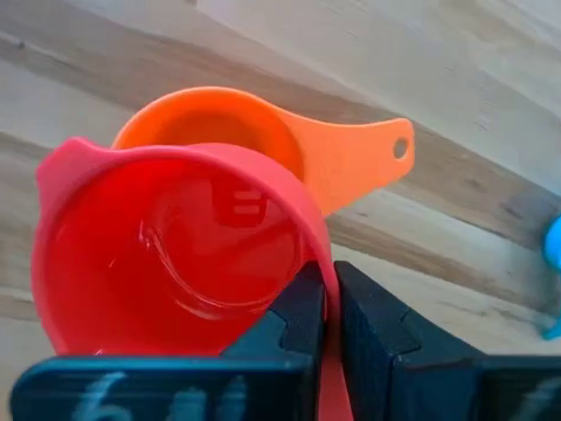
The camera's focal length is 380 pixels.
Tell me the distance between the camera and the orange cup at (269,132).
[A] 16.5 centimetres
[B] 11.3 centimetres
[A]
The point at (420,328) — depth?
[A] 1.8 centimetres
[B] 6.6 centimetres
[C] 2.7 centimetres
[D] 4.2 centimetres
[B]
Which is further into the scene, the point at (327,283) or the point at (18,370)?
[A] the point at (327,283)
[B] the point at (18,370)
[B]
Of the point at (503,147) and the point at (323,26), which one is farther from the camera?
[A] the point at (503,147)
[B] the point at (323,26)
[A]
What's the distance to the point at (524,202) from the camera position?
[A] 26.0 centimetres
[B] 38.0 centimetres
[A]
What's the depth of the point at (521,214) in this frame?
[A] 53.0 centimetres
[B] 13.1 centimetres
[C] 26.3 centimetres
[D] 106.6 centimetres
[C]
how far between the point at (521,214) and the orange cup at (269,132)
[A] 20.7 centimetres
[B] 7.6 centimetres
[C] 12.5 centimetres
[A]
